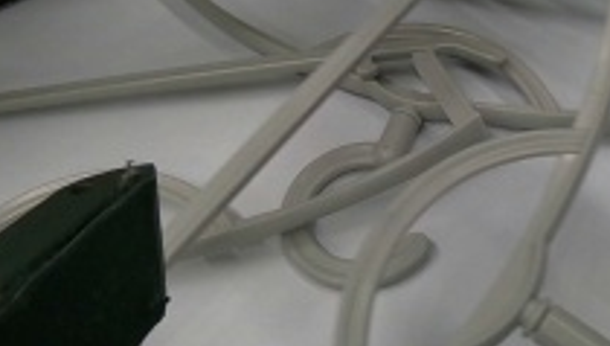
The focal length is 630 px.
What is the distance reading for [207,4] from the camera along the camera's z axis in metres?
0.34

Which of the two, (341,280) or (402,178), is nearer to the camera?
(341,280)

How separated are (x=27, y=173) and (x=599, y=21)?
0.28 meters

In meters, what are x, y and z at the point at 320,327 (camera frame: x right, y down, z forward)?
(0.007, 0.055, 0.230)

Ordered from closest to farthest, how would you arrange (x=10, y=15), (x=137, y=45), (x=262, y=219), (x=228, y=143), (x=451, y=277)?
(x=451, y=277)
(x=262, y=219)
(x=228, y=143)
(x=137, y=45)
(x=10, y=15)

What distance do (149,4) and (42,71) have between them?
2.64 inches

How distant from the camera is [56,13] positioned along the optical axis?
14.75 inches

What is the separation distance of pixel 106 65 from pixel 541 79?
219mm

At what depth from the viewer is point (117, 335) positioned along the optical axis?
0.08 metres

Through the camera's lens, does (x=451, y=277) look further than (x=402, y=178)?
No

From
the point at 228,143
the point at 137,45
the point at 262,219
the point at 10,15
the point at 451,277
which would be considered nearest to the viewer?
the point at 451,277

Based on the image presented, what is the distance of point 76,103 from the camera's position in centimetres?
32.7

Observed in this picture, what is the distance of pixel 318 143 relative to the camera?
281 mm

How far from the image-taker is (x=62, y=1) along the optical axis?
380mm

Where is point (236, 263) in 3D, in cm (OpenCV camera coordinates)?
(-2.5, 3.4, 25.3)

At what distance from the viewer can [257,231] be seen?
25.2 centimetres

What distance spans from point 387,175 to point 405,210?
2.1 centimetres

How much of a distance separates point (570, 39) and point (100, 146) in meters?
0.23

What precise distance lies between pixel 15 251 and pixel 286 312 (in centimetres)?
17.3

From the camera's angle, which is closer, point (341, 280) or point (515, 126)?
point (341, 280)

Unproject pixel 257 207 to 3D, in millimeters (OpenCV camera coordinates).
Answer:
(-19, 14, 267)

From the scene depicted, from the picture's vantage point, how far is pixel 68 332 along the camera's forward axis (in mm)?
72

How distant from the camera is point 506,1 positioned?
317mm
